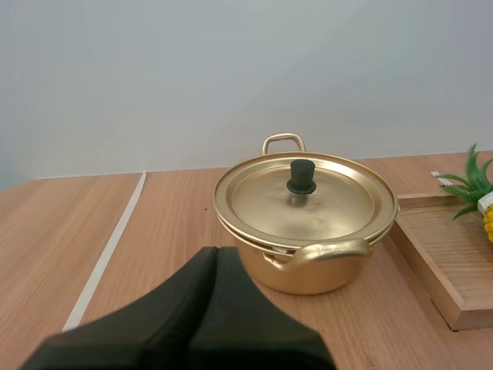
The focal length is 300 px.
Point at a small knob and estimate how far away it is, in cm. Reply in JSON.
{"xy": [302, 184], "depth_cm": 27.9}
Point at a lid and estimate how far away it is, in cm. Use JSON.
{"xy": [286, 200], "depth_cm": 27.2}
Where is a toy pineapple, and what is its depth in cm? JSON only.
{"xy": [474, 189], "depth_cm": 31.5}
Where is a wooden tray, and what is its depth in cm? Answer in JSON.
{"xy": [447, 252], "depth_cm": 29.9}
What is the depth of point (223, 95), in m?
0.441
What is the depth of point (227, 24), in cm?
39.1
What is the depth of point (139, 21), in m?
0.385
